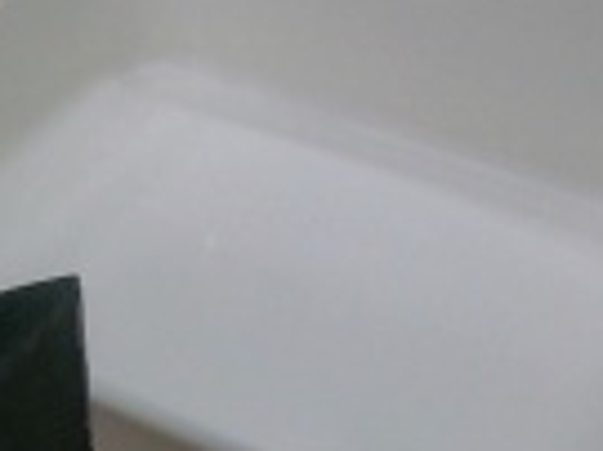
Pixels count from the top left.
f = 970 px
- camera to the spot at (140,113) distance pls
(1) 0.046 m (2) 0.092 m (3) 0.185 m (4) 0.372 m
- 4
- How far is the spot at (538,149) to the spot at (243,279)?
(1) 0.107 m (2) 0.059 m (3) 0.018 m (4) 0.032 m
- 1
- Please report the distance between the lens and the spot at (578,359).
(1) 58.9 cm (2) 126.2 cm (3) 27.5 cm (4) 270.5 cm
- 3
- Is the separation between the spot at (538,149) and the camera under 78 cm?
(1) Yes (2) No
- 1
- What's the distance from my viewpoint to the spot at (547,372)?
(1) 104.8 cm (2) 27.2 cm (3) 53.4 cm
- 2
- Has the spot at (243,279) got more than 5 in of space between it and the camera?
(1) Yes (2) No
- 1
